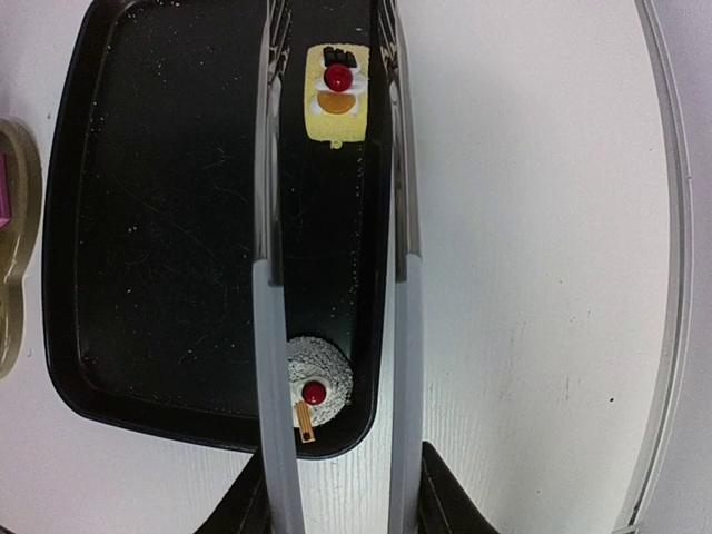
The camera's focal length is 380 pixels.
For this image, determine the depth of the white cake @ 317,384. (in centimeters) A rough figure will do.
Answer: 20 cm
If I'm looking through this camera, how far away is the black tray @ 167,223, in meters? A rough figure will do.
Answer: 0.23 m
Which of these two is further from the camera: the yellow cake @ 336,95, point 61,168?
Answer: point 61,168
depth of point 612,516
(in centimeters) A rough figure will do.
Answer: 23 cm
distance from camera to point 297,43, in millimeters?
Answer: 228 mm
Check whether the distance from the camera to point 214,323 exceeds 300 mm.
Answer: no
